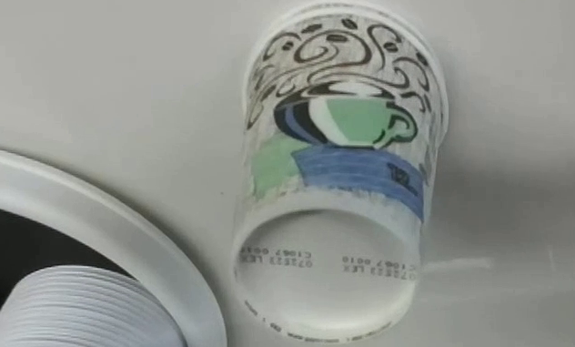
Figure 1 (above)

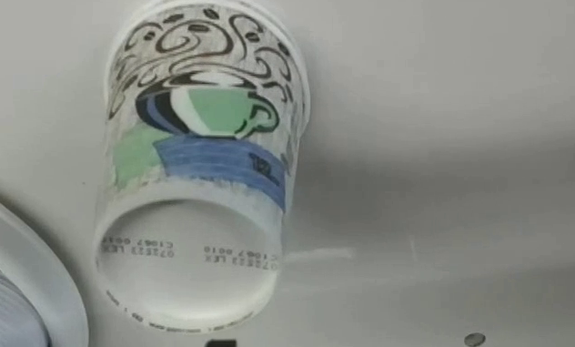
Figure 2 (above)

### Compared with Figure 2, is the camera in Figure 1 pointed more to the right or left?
left

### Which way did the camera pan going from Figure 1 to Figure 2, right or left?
right

